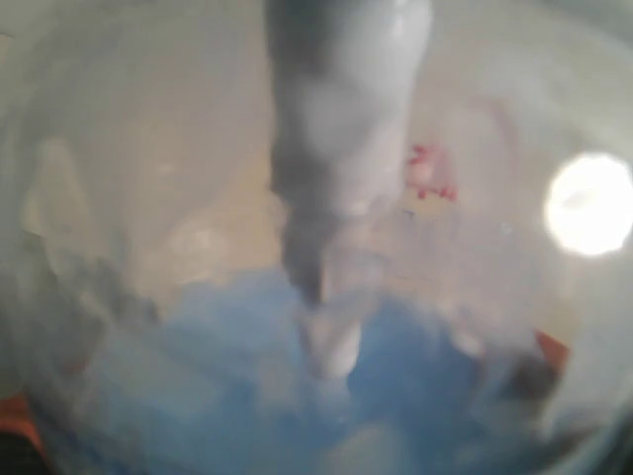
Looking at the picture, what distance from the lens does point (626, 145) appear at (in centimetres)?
36.7

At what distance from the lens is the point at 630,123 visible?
1.214 feet
